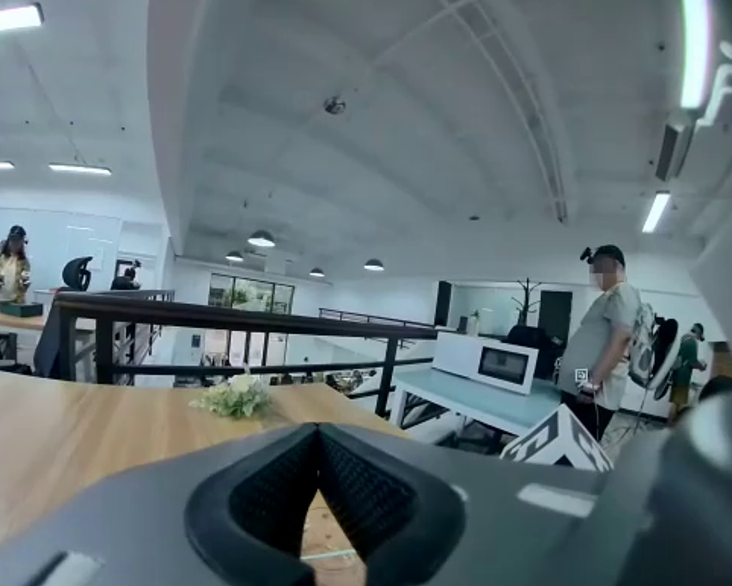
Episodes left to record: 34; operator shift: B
What's the as-the-crow-flies distance from the microwave at (504,365) to pixel (224,144)? No need to be exact. Answer: about 4.8 m
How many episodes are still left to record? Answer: 34 episodes
Pixel (480,240) and the microwave at (504,365): which of them is farther from the lens? Answer: pixel (480,240)
how far away is pixel (246,185) from the camera in this shot
No need to be exact. Answer: about 4.6 m
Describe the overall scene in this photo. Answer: This is a bright indoor space with a high white ceiling, hanging lamps and a railing that overlooks a lower area. There are tables in the foreground and several people around the room, some of them wearing caps with devices attached. The dark jaws of a gripper are visible at the bottom.
Given 3 m, is pixel (450,242) nearer the camera than that? Answer: no
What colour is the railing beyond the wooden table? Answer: The railing is black.
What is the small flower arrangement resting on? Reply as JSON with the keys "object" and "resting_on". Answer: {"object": "flower arrangement", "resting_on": "wooden table"}
